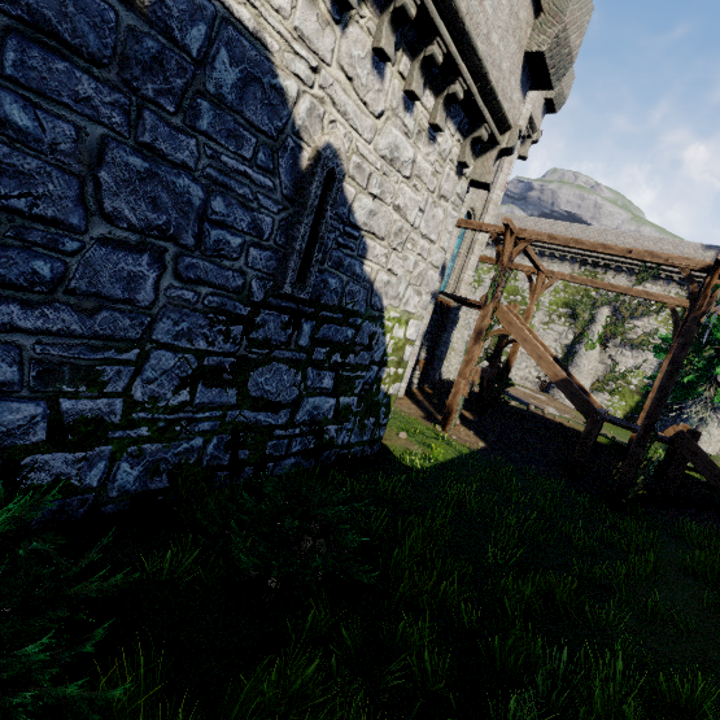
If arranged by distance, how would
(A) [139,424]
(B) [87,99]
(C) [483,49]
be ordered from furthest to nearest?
(C) [483,49] > (A) [139,424] > (B) [87,99]

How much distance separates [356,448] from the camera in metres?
9.95

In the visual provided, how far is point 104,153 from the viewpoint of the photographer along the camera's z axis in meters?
4.23

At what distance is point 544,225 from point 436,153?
122ft

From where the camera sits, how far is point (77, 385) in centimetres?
469

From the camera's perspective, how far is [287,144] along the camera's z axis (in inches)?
228

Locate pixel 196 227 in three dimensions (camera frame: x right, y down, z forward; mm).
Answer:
(-1954, -1581, 5173)

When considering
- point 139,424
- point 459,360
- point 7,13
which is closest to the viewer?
point 7,13

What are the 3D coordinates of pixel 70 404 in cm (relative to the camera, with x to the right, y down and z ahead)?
(-317, 50, 470)

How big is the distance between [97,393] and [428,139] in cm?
718

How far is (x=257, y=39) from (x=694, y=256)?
134 feet

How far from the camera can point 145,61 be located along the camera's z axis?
4260mm

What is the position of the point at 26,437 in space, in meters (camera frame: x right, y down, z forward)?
(-3.47, 0.82, 4.47)

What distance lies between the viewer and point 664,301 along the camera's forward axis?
16.8 m

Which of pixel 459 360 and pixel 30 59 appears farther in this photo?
pixel 459 360

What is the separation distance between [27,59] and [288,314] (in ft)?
12.9

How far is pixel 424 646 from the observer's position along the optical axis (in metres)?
4.74

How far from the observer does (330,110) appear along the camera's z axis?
242 inches

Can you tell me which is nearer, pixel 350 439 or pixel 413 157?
pixel 413 157

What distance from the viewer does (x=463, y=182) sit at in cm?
980

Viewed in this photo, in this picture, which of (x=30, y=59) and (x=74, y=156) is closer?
(x=30, y=59)

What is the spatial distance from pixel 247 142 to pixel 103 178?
178 cm

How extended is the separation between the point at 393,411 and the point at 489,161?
9.38m
